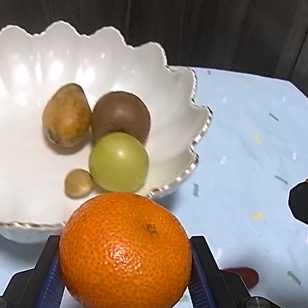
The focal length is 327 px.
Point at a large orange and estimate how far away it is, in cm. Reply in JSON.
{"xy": [126, 258], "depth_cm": 9.2}
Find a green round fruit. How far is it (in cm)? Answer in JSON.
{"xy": [118, 162], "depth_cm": 24.7}
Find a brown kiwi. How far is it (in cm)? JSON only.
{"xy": [120, 116], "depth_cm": 27.8}
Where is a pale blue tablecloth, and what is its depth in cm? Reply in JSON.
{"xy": [257, 140], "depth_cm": 35.4}
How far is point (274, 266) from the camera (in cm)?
24.3
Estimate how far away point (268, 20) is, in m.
0.471
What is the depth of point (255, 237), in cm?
26.3
